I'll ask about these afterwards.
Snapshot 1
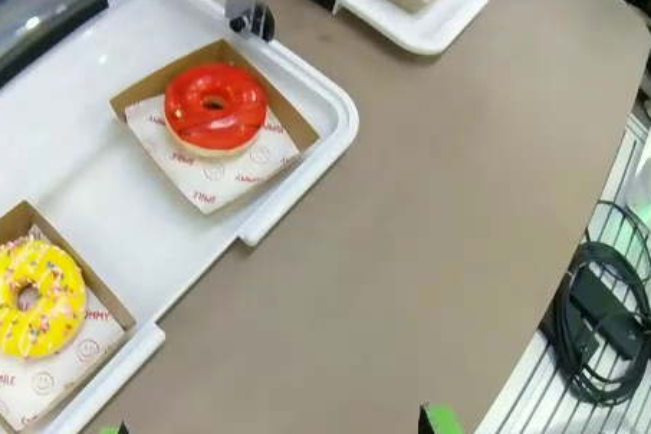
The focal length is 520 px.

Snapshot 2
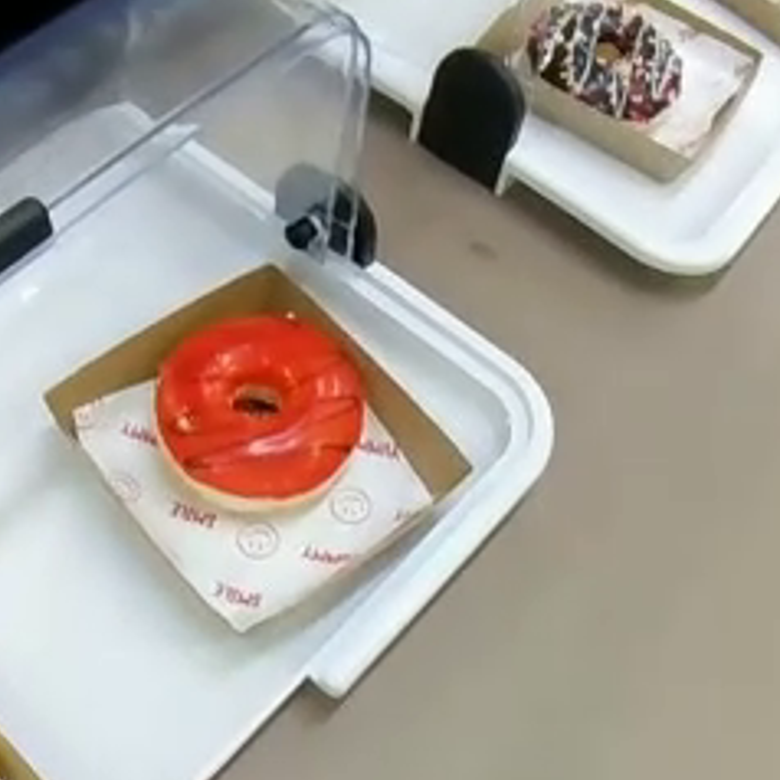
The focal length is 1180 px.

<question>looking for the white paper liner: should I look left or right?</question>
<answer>Left</answer>
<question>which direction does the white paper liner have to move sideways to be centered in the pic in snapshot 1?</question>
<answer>Right</answer>
